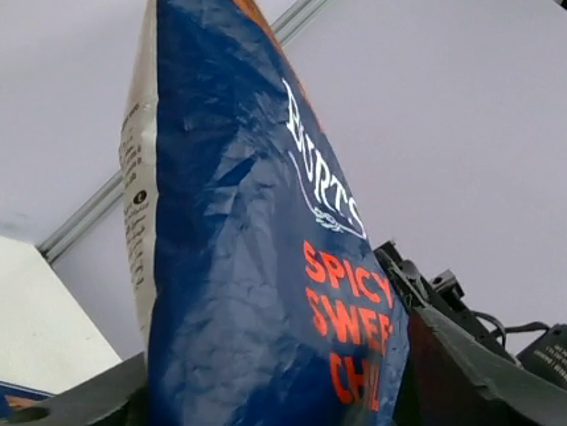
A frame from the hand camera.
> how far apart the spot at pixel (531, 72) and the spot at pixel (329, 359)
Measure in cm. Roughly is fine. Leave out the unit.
91
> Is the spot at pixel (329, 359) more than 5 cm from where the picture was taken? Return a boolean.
true
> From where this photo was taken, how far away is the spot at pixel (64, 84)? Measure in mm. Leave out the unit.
746
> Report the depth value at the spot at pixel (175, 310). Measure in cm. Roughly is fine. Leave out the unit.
8
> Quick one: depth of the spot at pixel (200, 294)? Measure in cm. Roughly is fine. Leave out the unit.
8
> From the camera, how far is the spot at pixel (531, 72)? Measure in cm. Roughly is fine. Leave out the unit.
86
